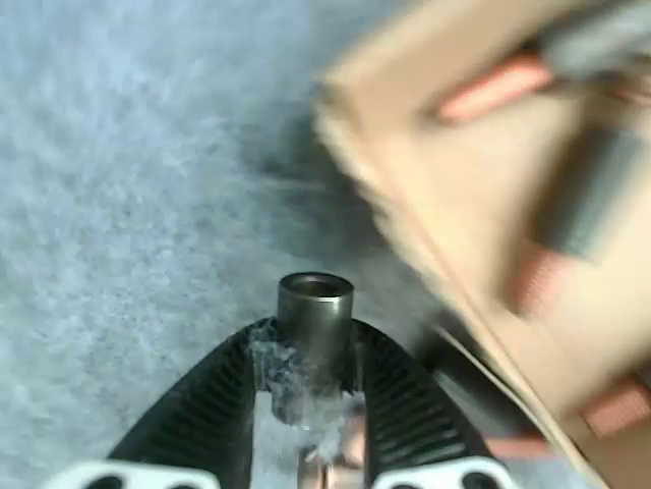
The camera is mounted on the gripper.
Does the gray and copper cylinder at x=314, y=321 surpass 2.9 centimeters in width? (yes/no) no
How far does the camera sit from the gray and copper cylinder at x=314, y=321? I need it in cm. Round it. ~10 centimeters
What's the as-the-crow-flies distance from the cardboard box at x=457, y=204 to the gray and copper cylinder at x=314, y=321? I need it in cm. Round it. ~6 centimeters
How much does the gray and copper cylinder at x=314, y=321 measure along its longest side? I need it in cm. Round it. ~4 centimeters
